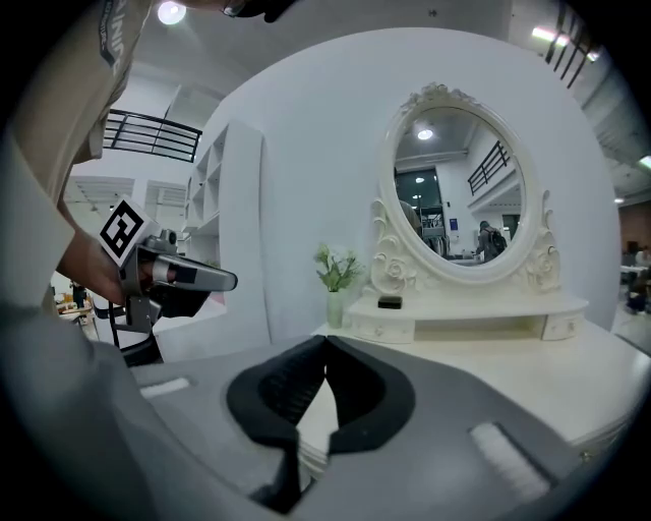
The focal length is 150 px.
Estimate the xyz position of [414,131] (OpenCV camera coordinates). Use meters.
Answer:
(0.327, -0.475, 0.429)

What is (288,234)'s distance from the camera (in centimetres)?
77.9

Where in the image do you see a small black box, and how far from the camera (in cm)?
(388, 301), 40.9 cm

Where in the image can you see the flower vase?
[335, 308]

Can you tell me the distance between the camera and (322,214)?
66.5 cm

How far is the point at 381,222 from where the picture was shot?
484 millimetres

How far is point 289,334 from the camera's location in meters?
0.82

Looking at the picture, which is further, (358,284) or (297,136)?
(297,136)

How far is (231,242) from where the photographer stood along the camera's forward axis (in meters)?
0.74

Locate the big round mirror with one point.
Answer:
(458, 193)

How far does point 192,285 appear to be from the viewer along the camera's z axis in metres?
0.15

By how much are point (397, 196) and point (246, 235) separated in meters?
0.79

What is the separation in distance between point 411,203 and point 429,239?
13.5 centimetres

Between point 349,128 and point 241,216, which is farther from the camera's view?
point 241,216

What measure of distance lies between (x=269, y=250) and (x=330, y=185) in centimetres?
50.0

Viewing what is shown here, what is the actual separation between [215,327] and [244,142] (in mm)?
1090

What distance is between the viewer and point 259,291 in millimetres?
883

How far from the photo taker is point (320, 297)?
698 mm

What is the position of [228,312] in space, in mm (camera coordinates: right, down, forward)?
(-518, 285, 705)

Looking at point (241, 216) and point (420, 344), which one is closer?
point (420, 344)
